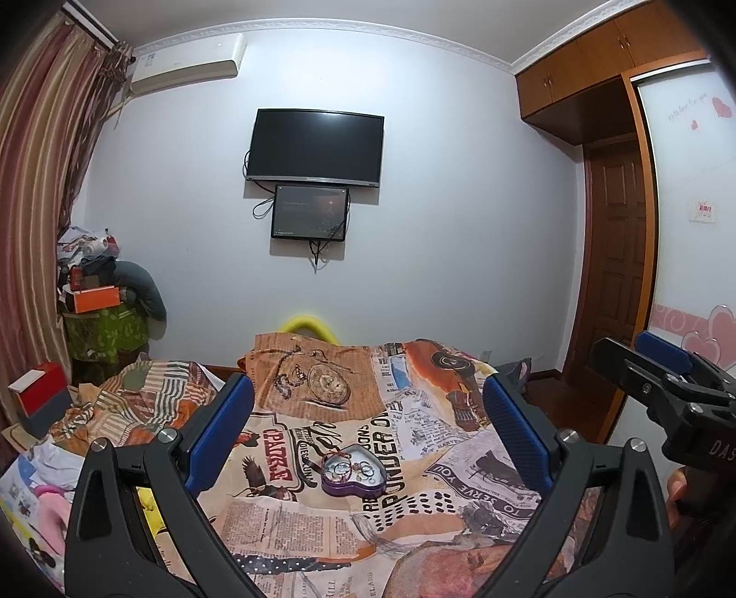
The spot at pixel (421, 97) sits 146cm from the camera.
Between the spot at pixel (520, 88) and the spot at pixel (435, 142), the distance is 99cm.
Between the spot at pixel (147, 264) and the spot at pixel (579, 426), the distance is 295cm.
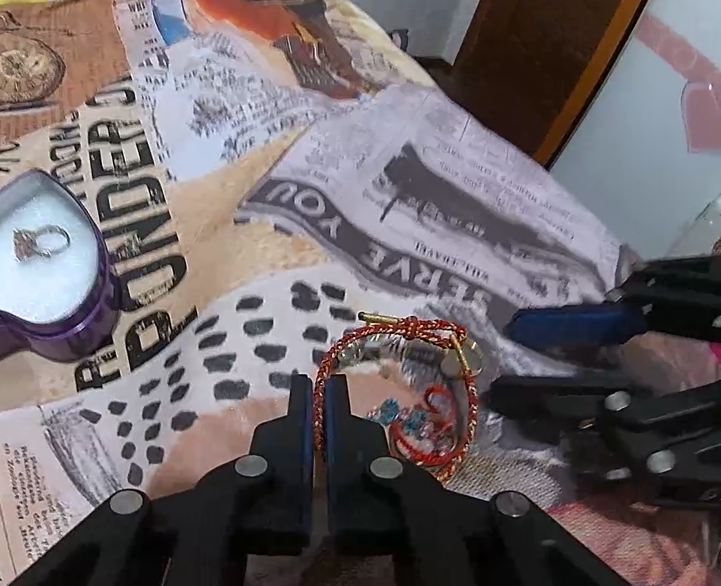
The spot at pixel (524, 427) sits 14cm from the camera.
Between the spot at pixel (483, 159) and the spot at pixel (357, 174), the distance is 15cm.
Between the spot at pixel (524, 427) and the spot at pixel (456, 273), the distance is 8cm.
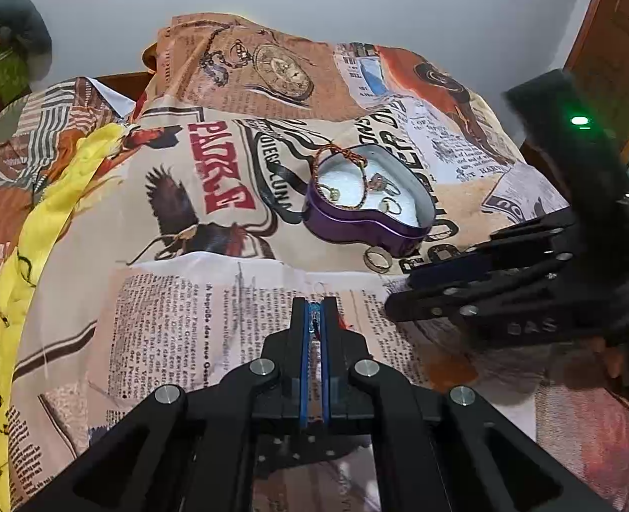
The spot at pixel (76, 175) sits 26cm from the camera.
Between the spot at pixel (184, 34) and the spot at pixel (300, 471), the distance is 59cm.
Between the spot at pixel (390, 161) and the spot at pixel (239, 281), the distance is 17cm.
